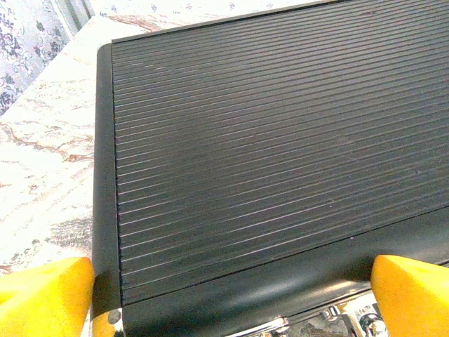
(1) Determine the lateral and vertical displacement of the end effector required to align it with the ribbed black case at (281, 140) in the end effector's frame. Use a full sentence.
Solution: The alignment correction needed for the ribbed black case at (281, 140) in gripper coordinates is 23 millimeters right and 28 millimeters up.
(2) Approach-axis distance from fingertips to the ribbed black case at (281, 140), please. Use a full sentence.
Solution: Along the gripper's pointing direction, the ribbed black case at (281, 140) lies ahead of the fingertips by 54 millimeters.
